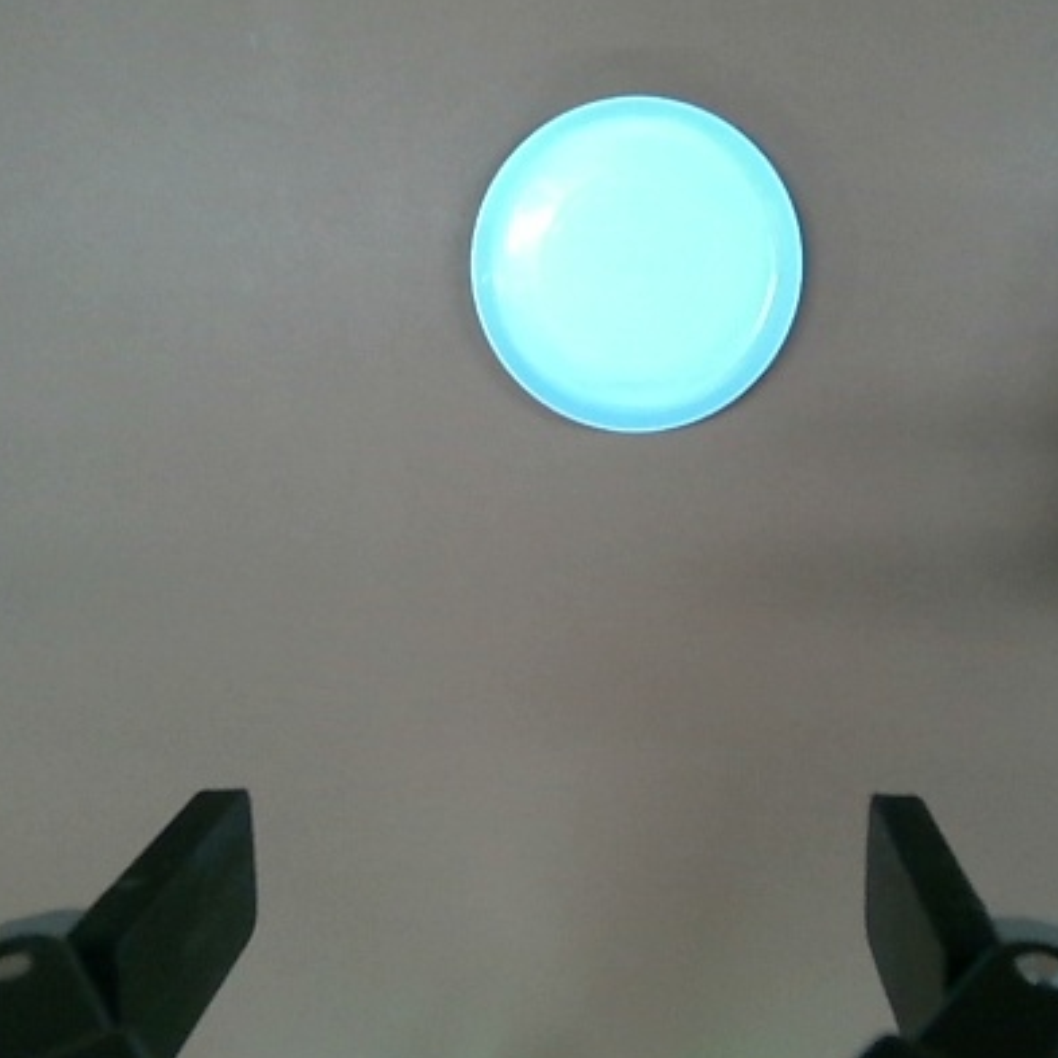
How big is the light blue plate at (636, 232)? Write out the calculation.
Actual span ≈ 18.6 cm
Edge pixels: (636, 98), (636, 432)
Span in pixels = 432 − 98 = 334 px
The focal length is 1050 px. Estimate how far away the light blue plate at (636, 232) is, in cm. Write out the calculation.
Depth = focal length × actual span ÷ span in pixels = 1050 × 18.6 ÷ 334 = 58.5 cm
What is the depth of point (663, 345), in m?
0.603
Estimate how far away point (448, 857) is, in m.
0.664
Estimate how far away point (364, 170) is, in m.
0.597
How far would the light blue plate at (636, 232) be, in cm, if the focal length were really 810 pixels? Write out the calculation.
Depth = focal length × actual span ÷ span in pixels = 810 × 18.6 ÷ 334 = 45.1 cm
